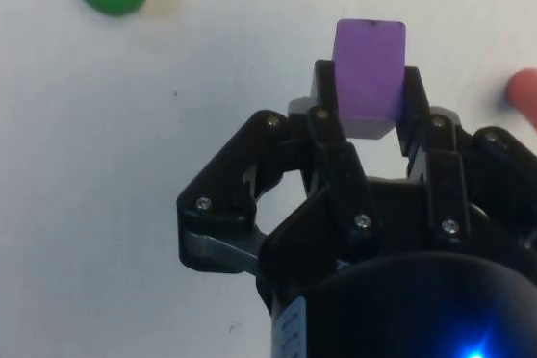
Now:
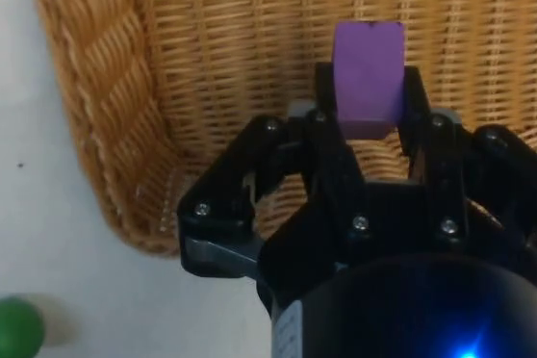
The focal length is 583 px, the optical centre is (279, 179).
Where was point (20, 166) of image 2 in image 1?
out of view
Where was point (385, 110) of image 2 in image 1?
moved
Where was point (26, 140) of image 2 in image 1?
out of view
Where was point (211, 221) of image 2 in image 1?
moved
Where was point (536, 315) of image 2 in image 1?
on the gripper
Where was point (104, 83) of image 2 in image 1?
out of view
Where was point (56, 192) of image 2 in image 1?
out of view
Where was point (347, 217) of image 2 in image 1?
moved
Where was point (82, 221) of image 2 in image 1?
out of view
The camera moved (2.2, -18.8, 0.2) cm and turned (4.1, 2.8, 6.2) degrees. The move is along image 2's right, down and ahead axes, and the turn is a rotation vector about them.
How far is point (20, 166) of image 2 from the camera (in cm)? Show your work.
In image 1: out of view, so can't triangulate
Depth: about 34.0 cm
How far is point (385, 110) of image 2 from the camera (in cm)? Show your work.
In image 1: it moved, so can't triangulate
Depth: about 20.2 cm
